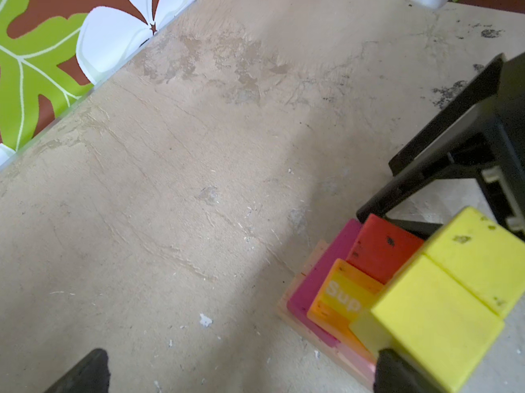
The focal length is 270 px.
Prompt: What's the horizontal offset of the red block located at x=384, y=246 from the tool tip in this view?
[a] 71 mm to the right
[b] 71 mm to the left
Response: [a]

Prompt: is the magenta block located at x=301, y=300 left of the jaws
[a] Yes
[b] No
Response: [b]

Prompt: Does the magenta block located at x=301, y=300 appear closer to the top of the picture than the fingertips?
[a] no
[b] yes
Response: [b]

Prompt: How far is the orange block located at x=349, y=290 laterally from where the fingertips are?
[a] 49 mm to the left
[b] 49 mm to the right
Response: [b]

